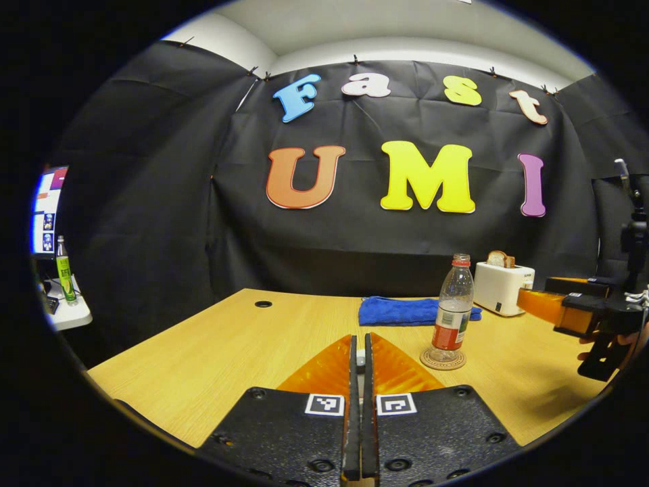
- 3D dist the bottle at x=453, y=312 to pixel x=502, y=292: 0.31 m
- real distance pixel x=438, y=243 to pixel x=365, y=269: 0.26 m
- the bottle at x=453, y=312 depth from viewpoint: 0.27 m
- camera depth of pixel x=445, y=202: 0.62 m
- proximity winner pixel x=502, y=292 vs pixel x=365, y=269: Pixel x=502, y=292
